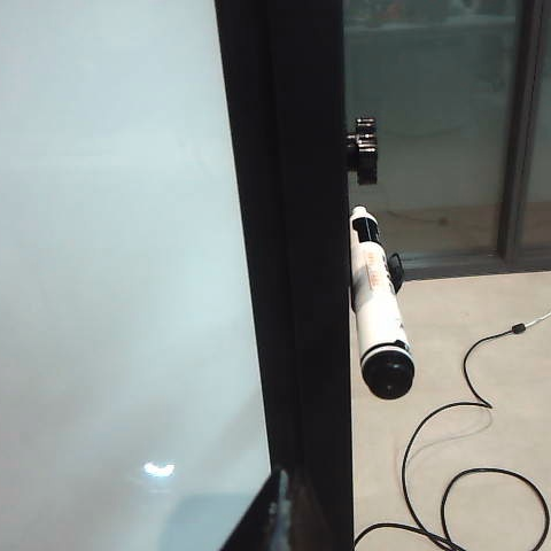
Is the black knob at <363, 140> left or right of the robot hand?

Right.

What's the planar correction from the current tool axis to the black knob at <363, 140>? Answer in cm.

Right 1.5 centimetres; up 3.0 centimetres.

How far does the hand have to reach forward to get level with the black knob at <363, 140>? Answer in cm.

10.4 centimetres.

